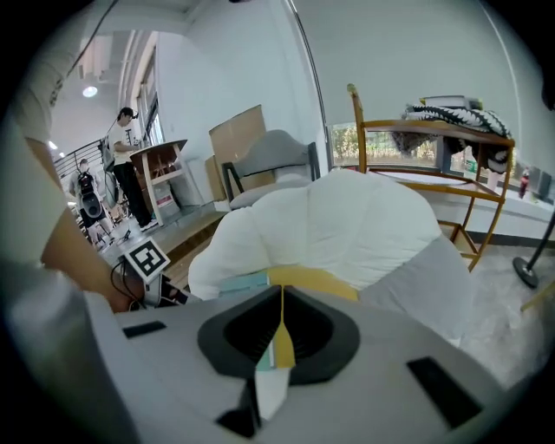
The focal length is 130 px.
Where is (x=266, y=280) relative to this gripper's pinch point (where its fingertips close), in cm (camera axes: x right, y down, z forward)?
(-3.5, 11.2, 24.0)

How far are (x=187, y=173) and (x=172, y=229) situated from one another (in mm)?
593

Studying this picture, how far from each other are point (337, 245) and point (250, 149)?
79.2 centimetres

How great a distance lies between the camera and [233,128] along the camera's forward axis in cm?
89.0

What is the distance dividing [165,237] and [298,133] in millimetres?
1407

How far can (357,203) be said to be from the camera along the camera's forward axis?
380 millimetres

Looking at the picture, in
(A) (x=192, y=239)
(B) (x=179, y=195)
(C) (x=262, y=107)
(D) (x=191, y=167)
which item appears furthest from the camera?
(B) (x=179, y=195)

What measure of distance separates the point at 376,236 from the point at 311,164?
43.6 cm

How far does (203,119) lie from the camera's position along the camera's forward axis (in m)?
1.012

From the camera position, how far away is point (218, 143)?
1.024m

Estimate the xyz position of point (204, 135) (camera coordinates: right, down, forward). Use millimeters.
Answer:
(-814, -907, 1112)

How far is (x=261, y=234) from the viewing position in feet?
1.648

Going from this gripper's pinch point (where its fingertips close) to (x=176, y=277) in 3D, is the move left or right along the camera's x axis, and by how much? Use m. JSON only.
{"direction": "left", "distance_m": 0.661}

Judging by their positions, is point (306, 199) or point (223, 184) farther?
point (223, 184)

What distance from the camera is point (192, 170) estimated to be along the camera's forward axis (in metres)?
1.179

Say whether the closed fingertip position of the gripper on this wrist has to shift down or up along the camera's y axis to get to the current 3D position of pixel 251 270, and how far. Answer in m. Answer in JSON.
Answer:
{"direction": "down", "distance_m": 0.129}

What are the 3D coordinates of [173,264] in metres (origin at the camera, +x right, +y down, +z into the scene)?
(-0.807, 0.314, 0.783)

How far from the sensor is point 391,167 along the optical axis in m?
0.560

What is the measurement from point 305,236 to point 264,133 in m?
0.784

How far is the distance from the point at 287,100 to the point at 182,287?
1.287m

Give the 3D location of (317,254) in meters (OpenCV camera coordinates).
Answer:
(0.131, 0.119, 0.458)

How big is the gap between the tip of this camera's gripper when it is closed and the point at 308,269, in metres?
0.393

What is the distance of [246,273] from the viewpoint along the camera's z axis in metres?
0.451

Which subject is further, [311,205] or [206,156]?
[206,156]

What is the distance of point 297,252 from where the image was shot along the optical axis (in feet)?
1.599

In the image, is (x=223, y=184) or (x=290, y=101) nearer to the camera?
(x=290, y=101)

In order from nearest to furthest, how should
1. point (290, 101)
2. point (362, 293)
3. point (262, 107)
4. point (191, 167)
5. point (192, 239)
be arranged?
point (362, 293) < point (290, 101) < point (262, 107) < point (192, 239) < point (191, 167)
